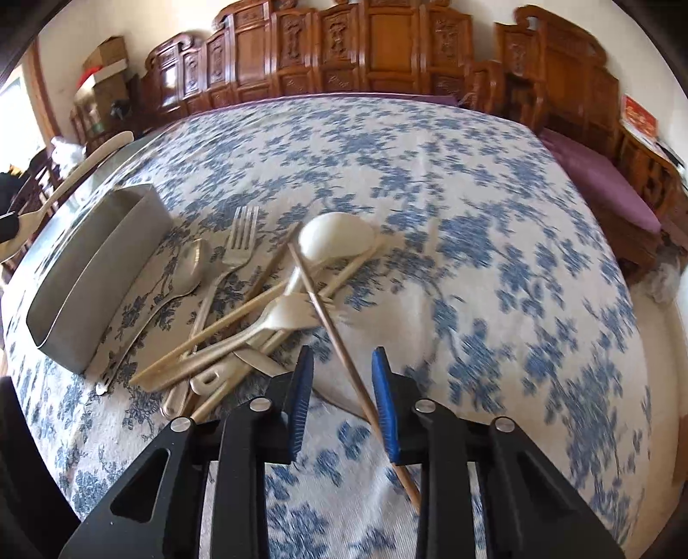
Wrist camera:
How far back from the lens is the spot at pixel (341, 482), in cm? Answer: 10.7
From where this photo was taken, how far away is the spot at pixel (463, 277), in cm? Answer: 17.5
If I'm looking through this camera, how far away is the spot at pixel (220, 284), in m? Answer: 0.189
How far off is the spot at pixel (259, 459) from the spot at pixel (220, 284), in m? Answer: 0.157
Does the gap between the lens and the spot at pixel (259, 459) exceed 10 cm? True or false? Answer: False.
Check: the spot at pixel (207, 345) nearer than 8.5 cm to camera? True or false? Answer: False.
